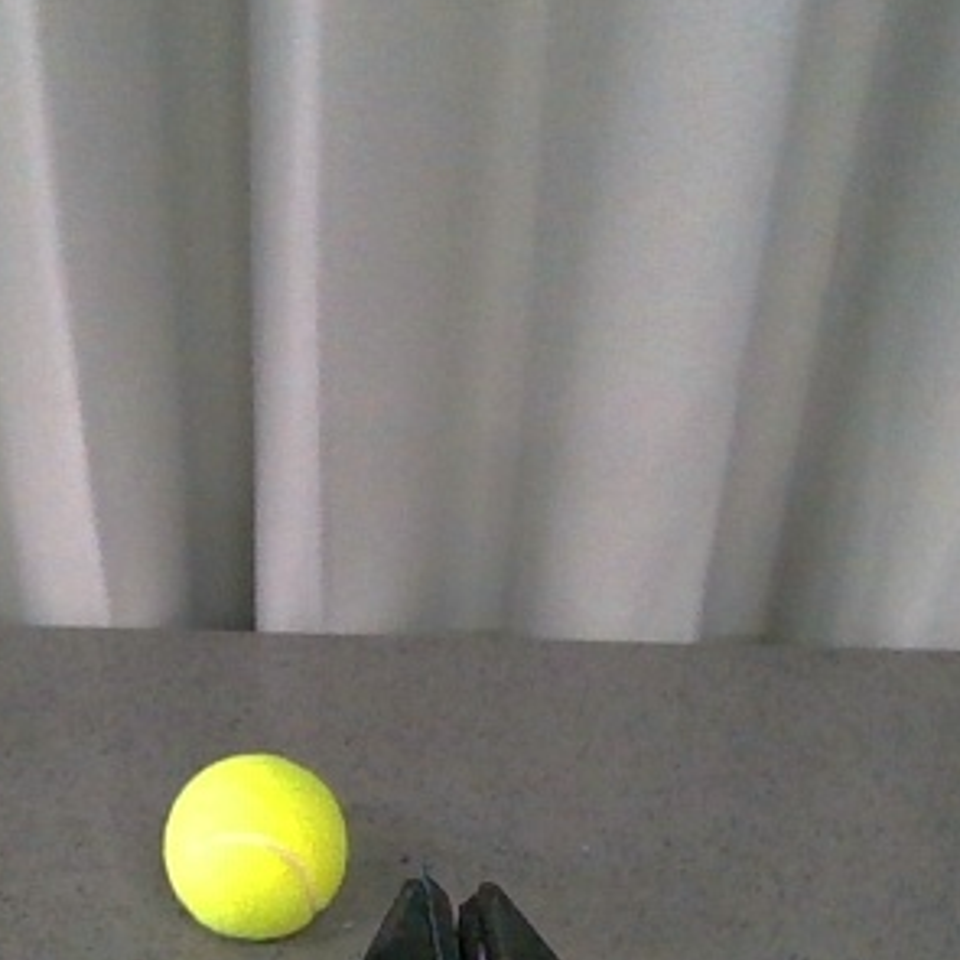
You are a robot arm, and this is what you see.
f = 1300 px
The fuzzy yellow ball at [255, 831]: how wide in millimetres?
Something like 65 mm.
